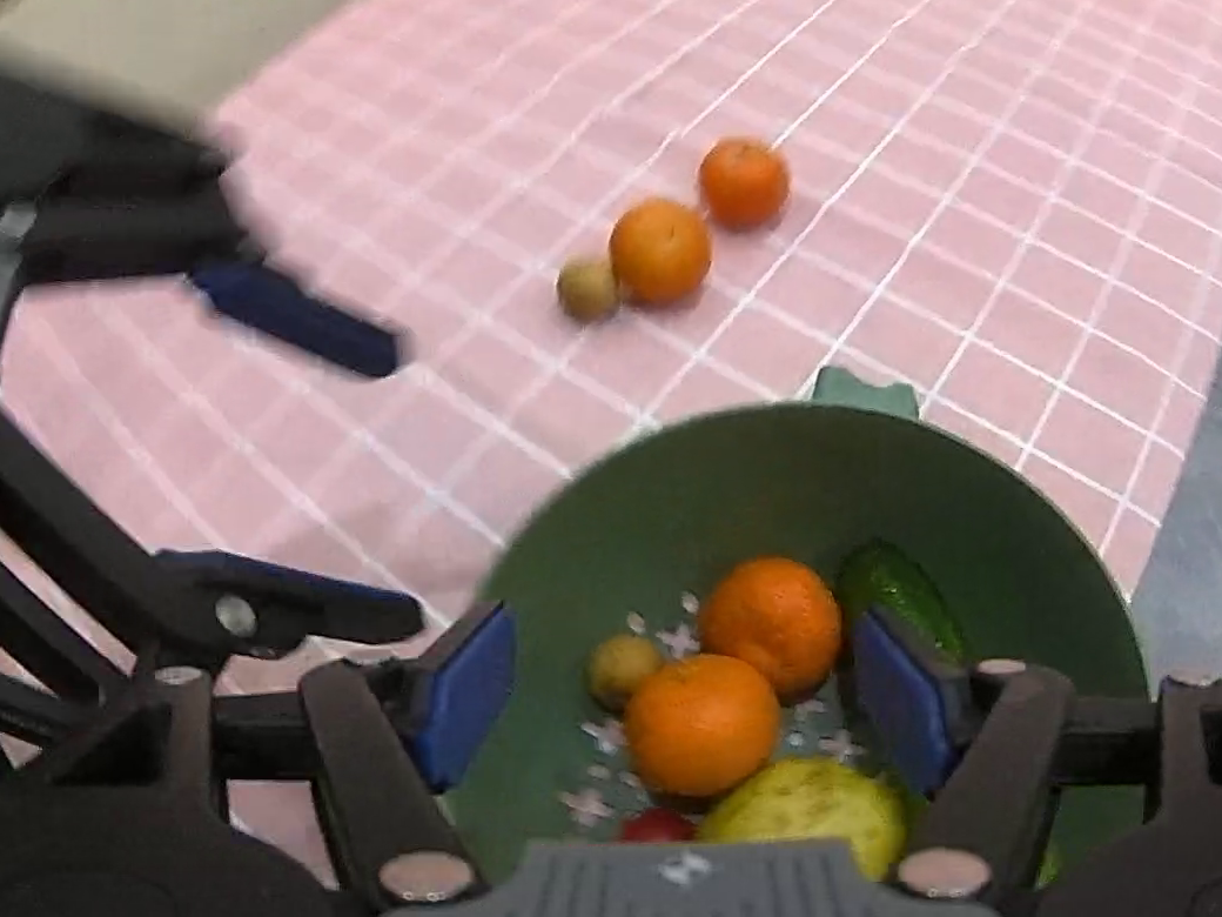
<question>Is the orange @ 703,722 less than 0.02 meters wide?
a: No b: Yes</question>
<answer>a</answer>
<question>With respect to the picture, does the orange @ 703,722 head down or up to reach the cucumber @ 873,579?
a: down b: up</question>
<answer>b</answer>
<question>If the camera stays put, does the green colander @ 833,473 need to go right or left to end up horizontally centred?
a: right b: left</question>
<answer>b</answer>
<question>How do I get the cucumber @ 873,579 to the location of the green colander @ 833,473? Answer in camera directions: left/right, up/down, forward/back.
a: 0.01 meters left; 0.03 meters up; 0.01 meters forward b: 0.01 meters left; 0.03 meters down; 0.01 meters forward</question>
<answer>a</answer>
